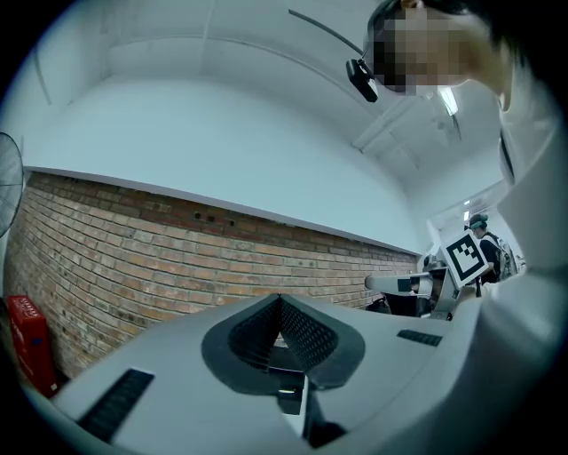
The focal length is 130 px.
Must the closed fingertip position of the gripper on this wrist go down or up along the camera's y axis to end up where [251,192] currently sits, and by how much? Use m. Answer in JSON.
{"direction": "up", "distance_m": 0.246}

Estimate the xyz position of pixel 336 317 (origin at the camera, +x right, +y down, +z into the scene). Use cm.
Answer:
(3.1, 5.4, 6.8)

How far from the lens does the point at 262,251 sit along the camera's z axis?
0.769 m

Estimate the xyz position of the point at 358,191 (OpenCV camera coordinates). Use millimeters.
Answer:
(767, -372, 1247)

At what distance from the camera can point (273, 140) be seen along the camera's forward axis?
933mm

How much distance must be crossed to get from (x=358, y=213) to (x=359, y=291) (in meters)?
0.685

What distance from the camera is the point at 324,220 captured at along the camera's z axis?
87.6 centimetres

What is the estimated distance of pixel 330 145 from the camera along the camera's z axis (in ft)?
4.347

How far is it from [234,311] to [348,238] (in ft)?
4.032

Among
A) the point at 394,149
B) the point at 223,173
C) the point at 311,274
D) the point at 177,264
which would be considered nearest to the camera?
the point at 177,264

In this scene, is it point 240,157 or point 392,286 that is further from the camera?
point 240,157

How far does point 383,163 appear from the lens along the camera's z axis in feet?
7.306

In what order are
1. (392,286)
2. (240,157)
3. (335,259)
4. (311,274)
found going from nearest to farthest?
(392,286) → (240,157) → (311,274) → (335,259)

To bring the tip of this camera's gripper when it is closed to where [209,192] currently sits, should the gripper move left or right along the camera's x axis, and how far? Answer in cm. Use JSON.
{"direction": "left", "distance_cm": 37.7}

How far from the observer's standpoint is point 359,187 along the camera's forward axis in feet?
4.218

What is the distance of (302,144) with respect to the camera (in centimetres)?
107.9

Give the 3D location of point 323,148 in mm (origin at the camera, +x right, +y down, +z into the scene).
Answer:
(398, -802, 1218)

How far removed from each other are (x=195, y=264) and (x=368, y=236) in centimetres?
129.1

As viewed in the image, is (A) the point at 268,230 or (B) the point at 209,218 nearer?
(B) the point at 209,218

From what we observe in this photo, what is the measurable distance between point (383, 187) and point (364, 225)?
1150mm

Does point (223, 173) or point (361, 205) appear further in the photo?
point (361, 205)

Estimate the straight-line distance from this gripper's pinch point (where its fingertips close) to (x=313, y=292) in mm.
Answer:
828

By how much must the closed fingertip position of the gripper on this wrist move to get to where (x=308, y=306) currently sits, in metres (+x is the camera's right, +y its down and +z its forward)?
(0.009, 0.002, -0.024)

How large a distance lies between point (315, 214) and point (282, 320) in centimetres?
80.3

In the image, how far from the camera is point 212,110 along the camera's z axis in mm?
779

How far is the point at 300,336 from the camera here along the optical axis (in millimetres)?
77

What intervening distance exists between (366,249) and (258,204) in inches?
45.68
